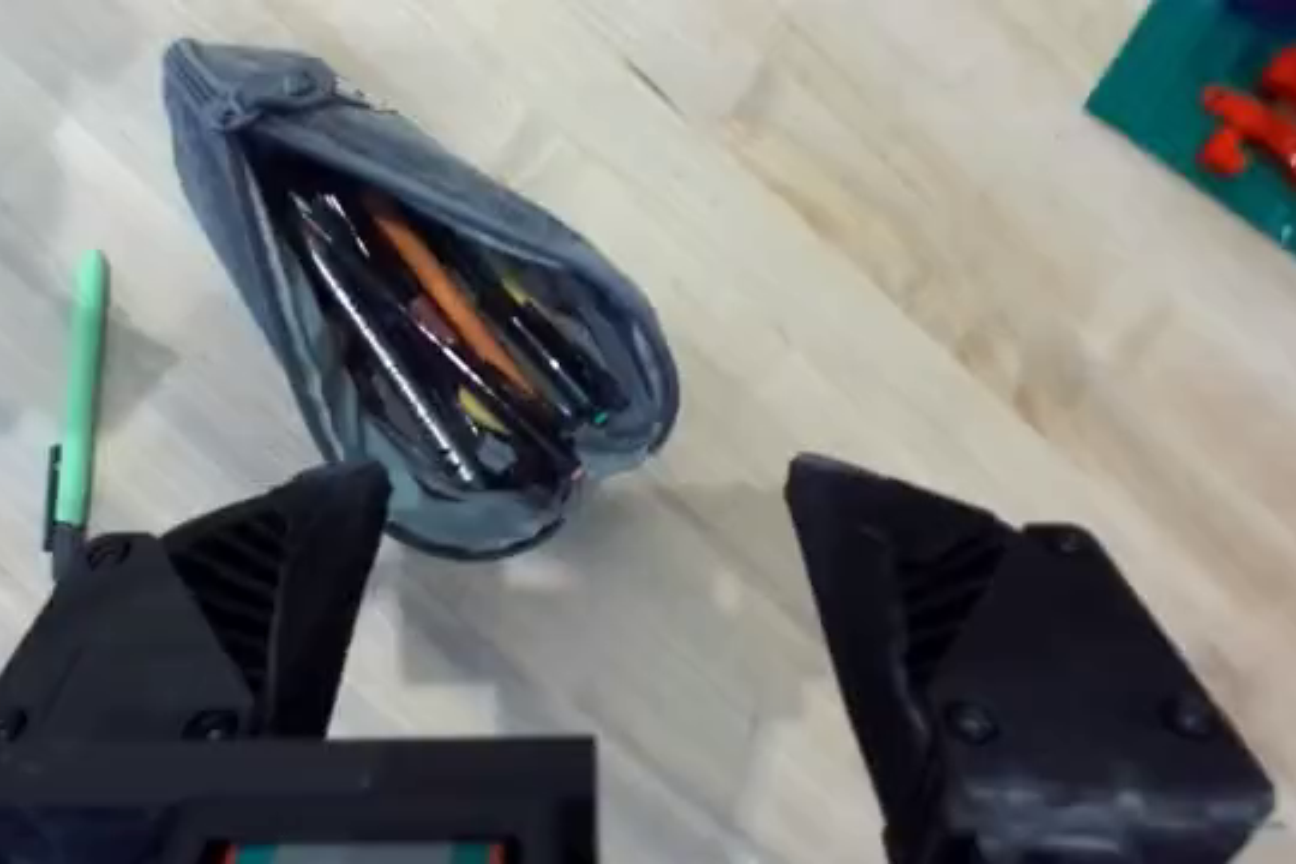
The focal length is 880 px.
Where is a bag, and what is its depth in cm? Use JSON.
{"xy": [260, 104], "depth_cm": 28.0}
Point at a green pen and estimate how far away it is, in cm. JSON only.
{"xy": [87, 313], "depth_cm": 36.3}
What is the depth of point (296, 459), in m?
0.372
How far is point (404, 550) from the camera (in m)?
0.373
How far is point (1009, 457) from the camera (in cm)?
39.1
